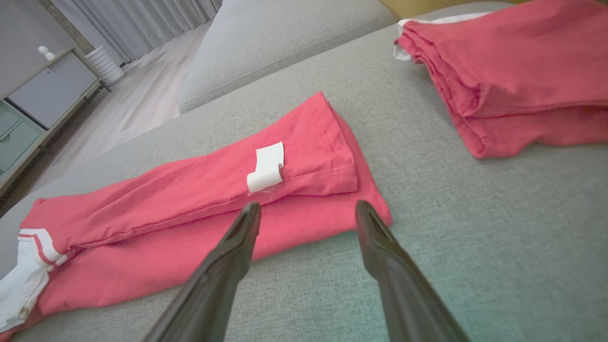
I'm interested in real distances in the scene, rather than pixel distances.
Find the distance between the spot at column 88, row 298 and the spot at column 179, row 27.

roughly 3.85m

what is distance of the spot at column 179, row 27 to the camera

roughly 2.98m

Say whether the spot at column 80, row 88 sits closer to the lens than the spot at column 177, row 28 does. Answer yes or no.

yes

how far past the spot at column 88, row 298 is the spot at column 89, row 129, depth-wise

roughly 1.71m

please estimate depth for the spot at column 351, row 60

roughly 0.30m

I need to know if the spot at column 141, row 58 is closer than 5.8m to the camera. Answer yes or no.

yes

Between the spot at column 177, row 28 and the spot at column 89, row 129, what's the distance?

roughly 1.94m

